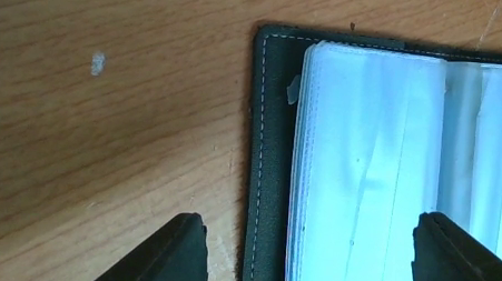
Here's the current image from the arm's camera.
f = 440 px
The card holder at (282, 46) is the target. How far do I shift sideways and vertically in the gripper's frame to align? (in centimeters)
left by 1 and up by 2

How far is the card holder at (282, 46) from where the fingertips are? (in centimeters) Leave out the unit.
7

